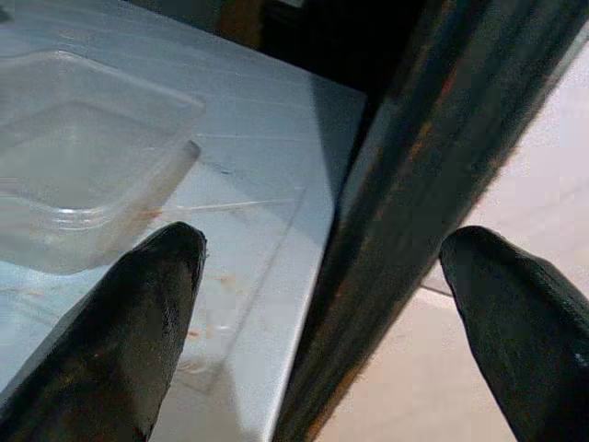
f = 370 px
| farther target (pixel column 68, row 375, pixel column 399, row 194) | pixel column 399, row 194 |
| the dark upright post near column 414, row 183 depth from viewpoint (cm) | 19.5 |
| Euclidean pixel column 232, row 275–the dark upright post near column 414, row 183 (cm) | 10.7 |
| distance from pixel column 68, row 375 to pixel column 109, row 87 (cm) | 27.3 |
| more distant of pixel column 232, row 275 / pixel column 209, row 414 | pixel column 232, row 275 |
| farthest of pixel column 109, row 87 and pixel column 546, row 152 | pixel column 109, row 87 |
